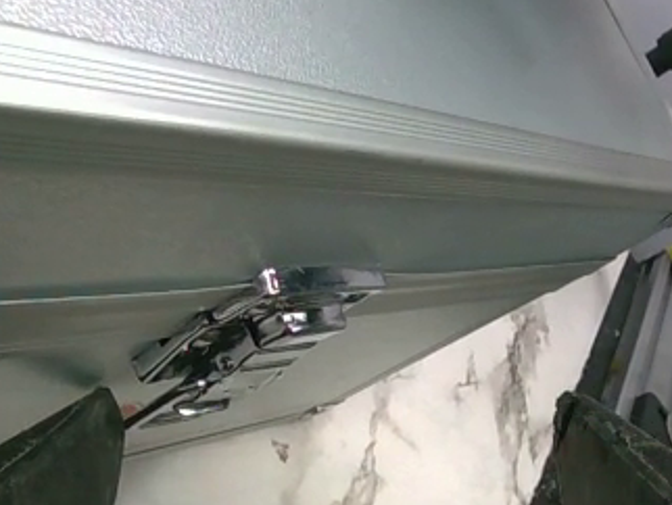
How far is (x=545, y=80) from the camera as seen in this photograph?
0.490 ft

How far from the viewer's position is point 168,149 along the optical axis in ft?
0.254

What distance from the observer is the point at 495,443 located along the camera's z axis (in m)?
0.371

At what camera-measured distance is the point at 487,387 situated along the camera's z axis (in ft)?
1.277

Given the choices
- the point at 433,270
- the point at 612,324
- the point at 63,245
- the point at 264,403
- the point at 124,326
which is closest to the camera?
the point at 63,245

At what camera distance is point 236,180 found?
8.8cm

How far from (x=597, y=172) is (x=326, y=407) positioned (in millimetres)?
174

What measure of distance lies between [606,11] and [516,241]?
8.3 cm

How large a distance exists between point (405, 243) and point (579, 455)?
47 mm

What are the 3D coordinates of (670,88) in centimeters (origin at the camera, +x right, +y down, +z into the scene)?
(25.7, -12.5, 62.3)

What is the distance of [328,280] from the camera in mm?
122

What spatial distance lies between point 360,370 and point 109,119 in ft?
0.552

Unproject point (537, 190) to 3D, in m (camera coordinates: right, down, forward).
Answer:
(0.033, -0.010, 0.133)

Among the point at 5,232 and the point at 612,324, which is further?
the point at 612,324

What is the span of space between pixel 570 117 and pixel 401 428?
20.5 centimetres

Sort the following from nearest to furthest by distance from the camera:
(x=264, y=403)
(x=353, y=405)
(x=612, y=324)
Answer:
(x=264, y=403), (x=353, y=405), (x=612, y=324)

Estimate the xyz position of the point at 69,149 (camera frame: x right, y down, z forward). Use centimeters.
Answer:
(-2.2, -0.9, 7.1)

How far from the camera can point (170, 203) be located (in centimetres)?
8.7

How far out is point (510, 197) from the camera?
0.130 metres

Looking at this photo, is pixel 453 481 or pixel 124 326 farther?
pixel 453 481

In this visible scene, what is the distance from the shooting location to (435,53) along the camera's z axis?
0.396 feet

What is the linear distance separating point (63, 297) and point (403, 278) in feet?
0.217

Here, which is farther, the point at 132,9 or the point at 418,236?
the point at 418,236
